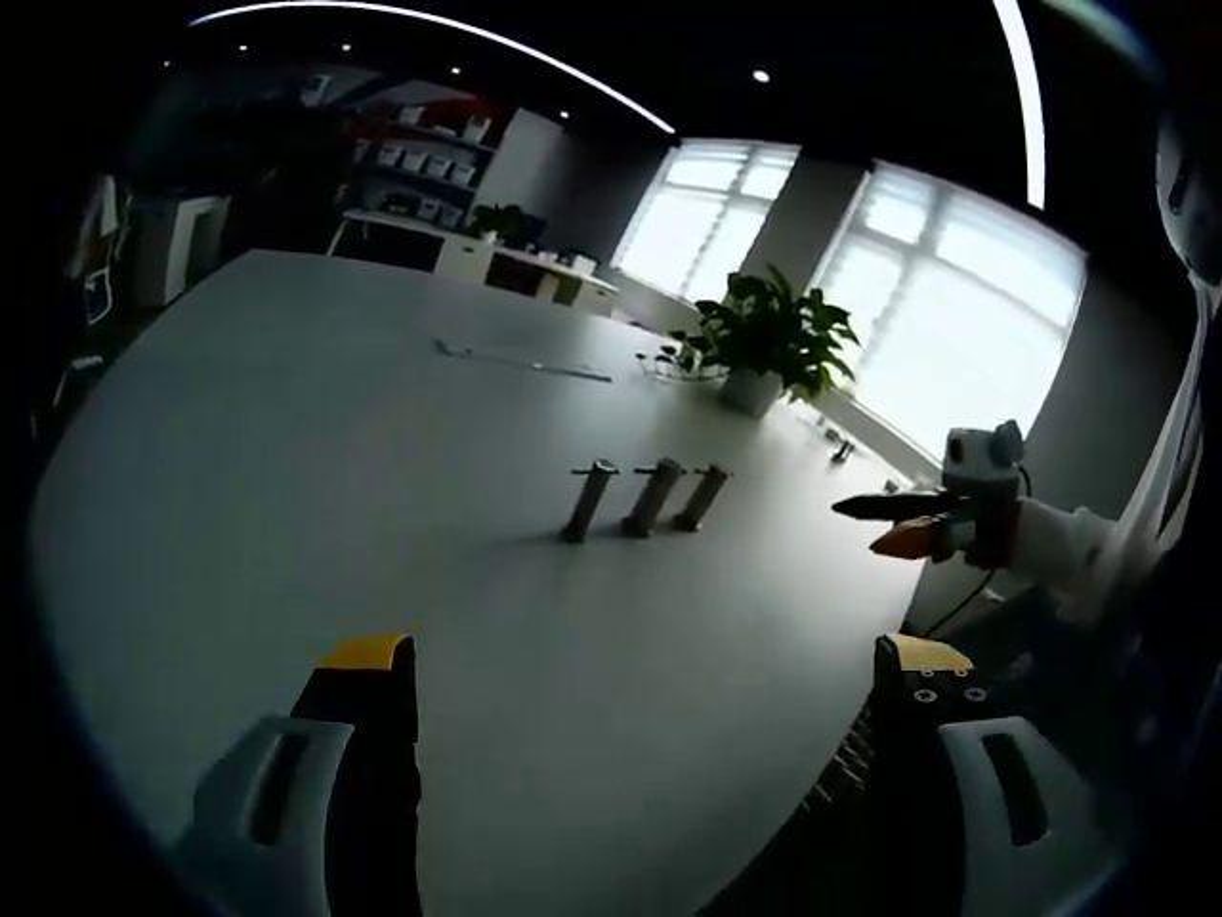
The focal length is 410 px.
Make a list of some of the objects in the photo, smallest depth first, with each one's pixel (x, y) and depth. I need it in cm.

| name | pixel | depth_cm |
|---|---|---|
| metal cylinder | [600, 472] | 26.0 |
| metal cylinder | [640, 522] | 32.0 |
| metal cylinder | [715, 478] | 35.0 |
| green potted plant | [772, 341] | 85.5 |
| white cabinet | [464, 258] | 237.0 |
| green potted plant | [489, 222] | 268.5 |
| window blind | [709, 203] | 318.9 |
| white cabinet | [590, 298] | 322.5 |

